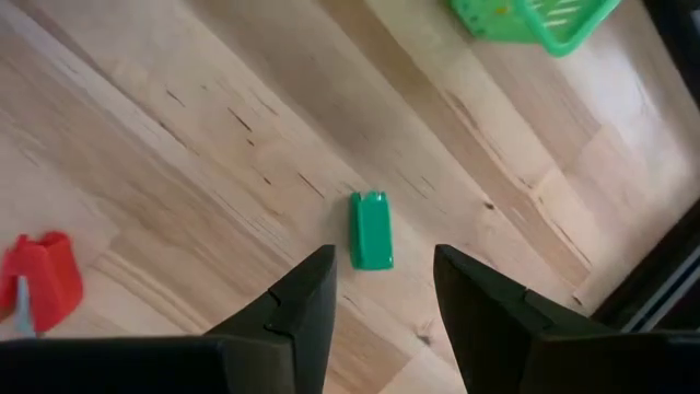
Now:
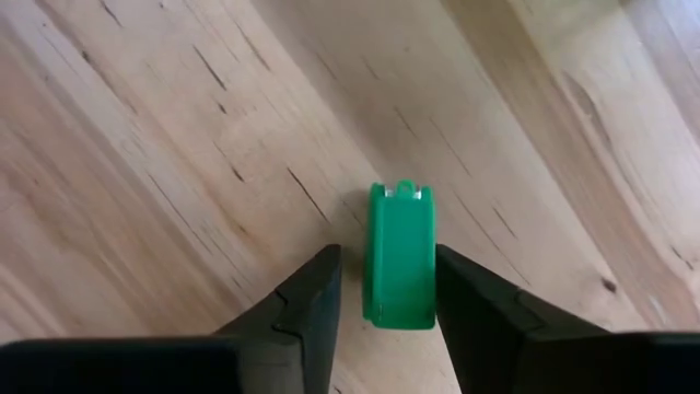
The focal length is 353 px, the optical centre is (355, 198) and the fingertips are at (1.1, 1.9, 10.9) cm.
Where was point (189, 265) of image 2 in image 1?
[248, 242]
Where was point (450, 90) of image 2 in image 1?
[384, 111]
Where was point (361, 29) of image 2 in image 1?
[327, 84]
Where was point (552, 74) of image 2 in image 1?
[439, 92]
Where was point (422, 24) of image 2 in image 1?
[361, 75]
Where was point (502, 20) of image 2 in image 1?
[406, 66]
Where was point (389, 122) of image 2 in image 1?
[353, 136]
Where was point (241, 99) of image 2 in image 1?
[262, 136]
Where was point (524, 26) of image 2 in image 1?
[418, 67]
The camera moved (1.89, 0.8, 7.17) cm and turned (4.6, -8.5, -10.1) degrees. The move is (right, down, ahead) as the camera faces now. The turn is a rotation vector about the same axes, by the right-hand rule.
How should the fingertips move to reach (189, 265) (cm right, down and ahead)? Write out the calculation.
In image 1: (248, 242)
Lens distortion: small
Corrected for the turn = (248, 242) rotated by (-4.6, 8.5, 10.1) degrees = (294, 254)
Parallax in x = 294 − 189 = 105 px
Pixels from centre = 294 − 355 = -61 px
Depth = (focal length × move right − pixels from centre × move ahead) ÷ parallax = (353 × 1.89 − (-61) × 7.17) ÷ 105 = (667.17 − (-437.37)) ÷ 105 = 1104.54 ÷ 105 = 10.5 cm
Right of the camera = (x − centre x) × depth ÷ focal length = (189 − 355) × 10.5 ÷ 353 = -4.9 cm
Down from the camera = (y − centre y) × depth ÷ focal length = (265 − 198) × 10.5 ÷ 353 = 2.0 cm
From the fingertips = (right, down, depth) − fingertips = (-4.9, 2.0, 10.5) − (1.1, 1.9, 10.9) = (-6.0, 0.1, -0.4) cm
Would the fingertips close on that exact spot? no
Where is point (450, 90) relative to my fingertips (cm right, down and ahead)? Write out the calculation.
In image 1: (384, 111)
Lens distortion: small
Corrected for the turn = (384, 111) rotated by (-4.6, 8.5, 10.1) degrees = (449, 150)
Parallax in y = 150 − 90 = 60 px
Pixels from centre = 150 − 198 = -48 px
Depth = (focal length × move down − pixels from centre × move ahead) ÷ parallax = (353 × 0.8 − (-48) × 7.17) ÷ 60 = (282.4 − (-344.16)) ÷ 60 = 626.56 ÷ 60 = 10.4 cm
Right of the camera = (x − centre x) × depth ÷ focal length = (450 − 355) × 10.4 ÷ 353 = 2.8 cm
Down from the camera = (y − centre y) × depth ÷ focal length = (90 − 198) × 10.4 ÷ 353 = -3.2 cm
From the fingertips = (right, down, depth) − fingertips = (2.8, -3.2, 10.4) − (1.1, 1.9, 10.9) = (1.7, -5.1, -0.5) cm
Would the fingertips close on that exact spot? no
